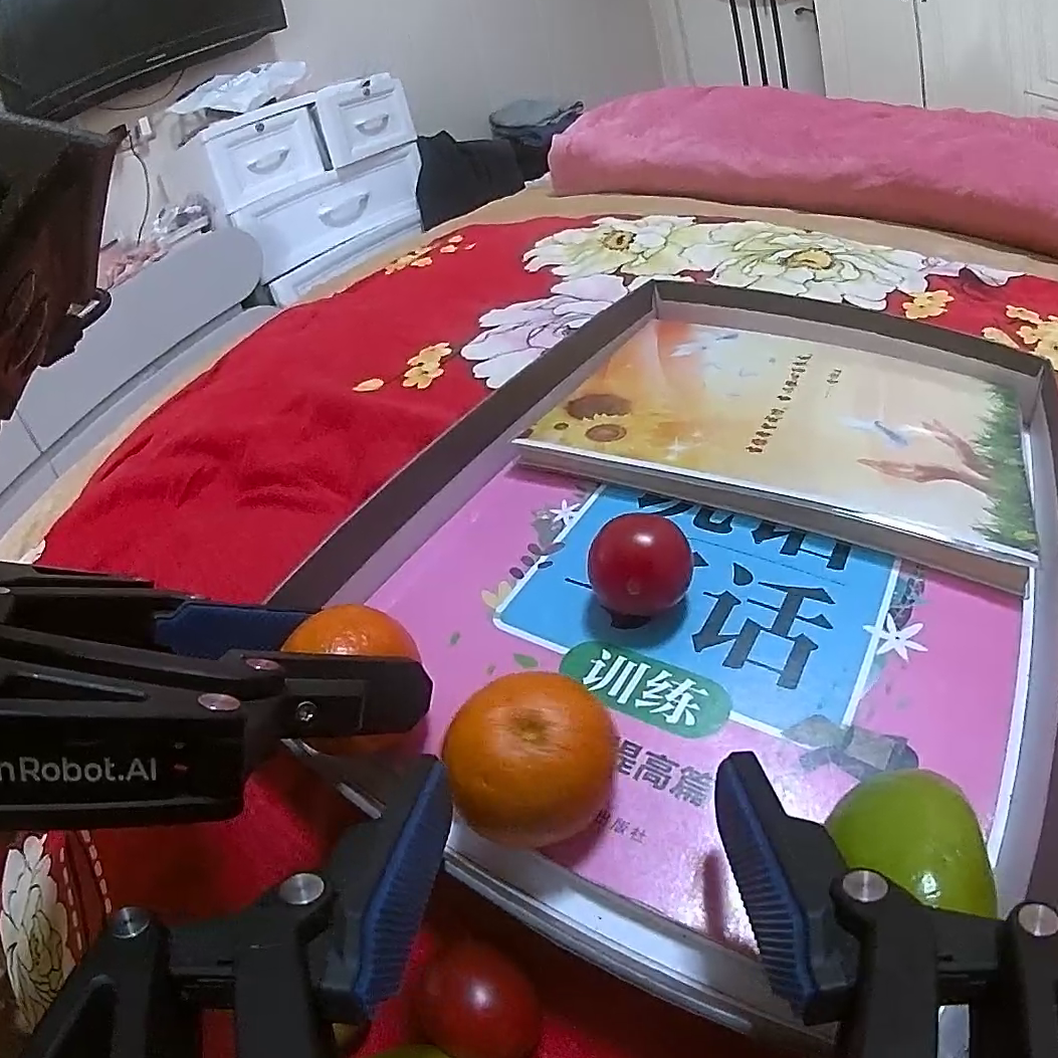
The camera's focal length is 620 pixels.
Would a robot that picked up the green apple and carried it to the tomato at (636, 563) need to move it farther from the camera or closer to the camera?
Farther
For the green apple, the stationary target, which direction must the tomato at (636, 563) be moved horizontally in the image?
Right
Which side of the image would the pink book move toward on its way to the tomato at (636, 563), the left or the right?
Left
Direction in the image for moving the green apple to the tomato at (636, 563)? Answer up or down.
Up
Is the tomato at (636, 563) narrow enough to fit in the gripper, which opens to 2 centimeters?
No
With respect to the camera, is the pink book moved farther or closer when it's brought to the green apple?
Closer
